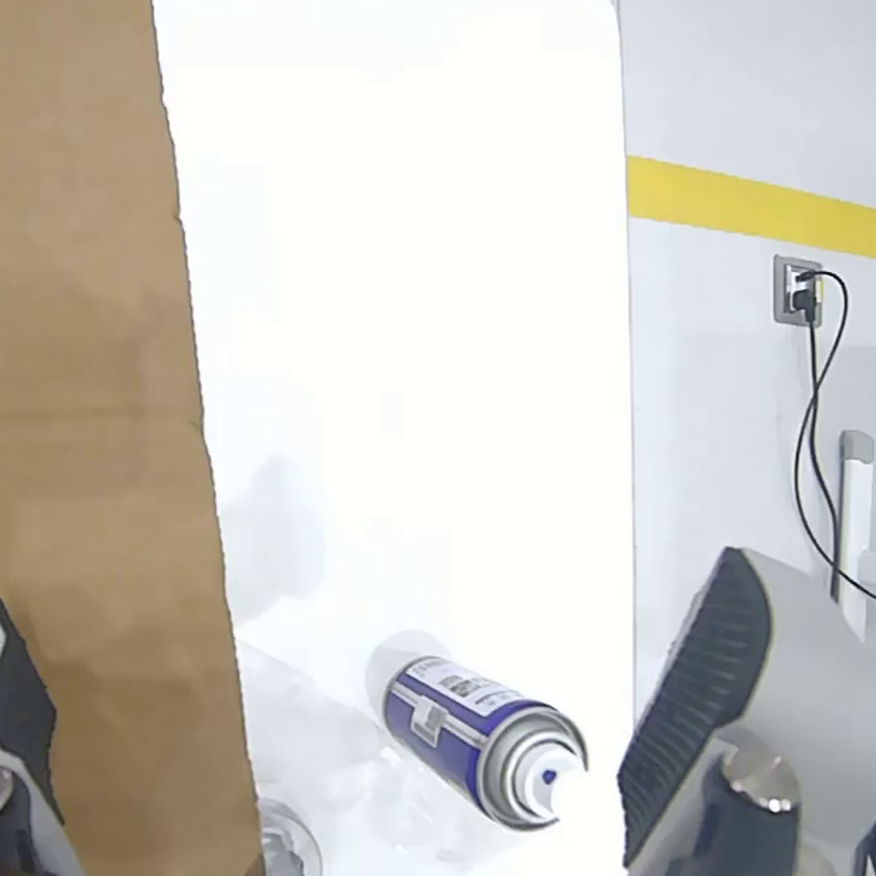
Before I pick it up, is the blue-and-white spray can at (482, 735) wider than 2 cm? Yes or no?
yes

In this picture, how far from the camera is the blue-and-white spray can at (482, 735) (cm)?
approximately 23.3 cm

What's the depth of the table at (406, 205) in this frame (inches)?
approximately 11.9 in

